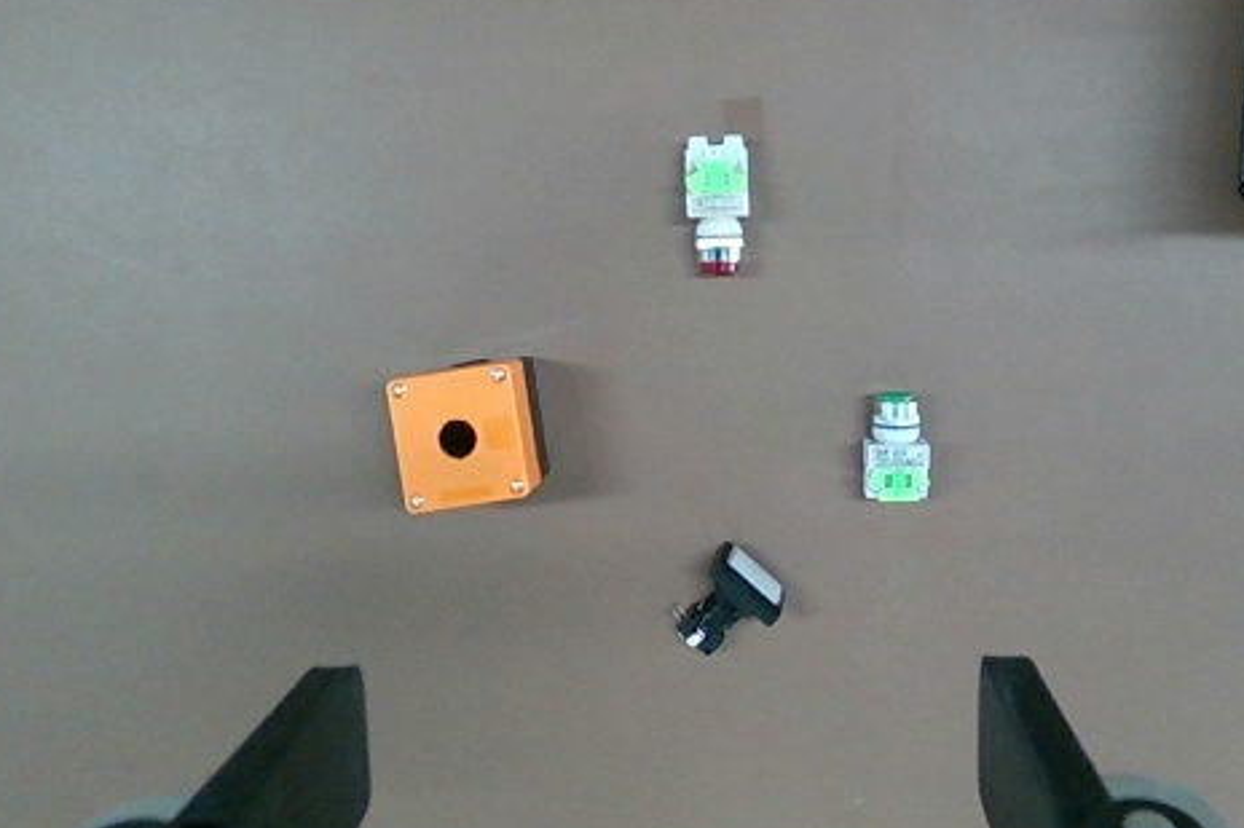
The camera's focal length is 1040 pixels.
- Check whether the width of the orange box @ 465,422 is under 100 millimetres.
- yes
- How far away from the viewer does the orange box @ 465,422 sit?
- 589 millimetres
